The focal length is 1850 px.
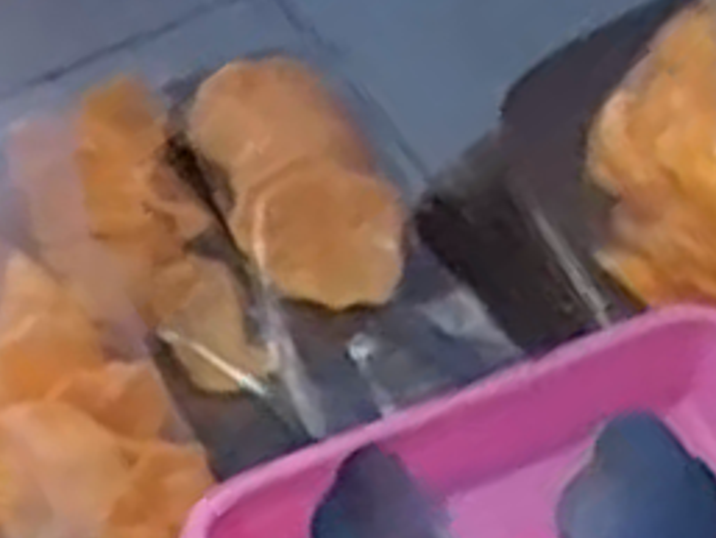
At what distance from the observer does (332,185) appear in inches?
30.06

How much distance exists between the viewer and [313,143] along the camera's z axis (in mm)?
763

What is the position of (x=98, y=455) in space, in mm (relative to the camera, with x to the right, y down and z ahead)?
(-92, 67, 658)

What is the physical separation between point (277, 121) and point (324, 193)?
35 millimetres

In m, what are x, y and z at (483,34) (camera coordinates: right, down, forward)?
(0.100, -0.192, 1.546)

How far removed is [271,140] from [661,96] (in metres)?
0.15

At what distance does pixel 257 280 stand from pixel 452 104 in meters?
0.81

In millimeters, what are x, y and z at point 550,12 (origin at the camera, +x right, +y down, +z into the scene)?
(154, -210, 1555)

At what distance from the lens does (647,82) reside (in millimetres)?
740

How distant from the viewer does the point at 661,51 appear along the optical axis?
2.407ft

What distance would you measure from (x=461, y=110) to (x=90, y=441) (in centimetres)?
91.1

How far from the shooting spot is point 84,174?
736 millimetres

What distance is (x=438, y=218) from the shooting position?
2.827ft

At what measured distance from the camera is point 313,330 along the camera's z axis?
2.472 ft

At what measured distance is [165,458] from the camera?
2.244ft

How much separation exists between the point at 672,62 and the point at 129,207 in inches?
8.42

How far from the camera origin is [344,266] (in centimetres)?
76.1
